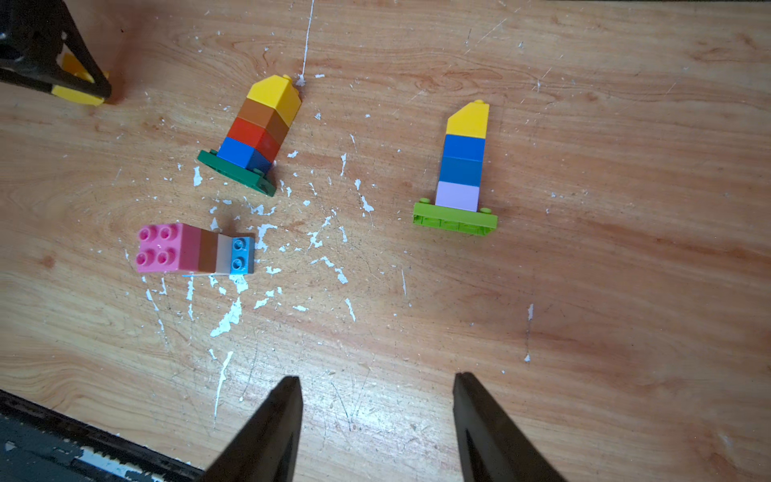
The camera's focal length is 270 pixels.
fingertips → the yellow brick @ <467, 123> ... 0.201 metres
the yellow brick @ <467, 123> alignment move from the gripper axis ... right: 0.072 metres, up: 0.065 metres
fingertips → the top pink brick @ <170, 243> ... 0.181 metres
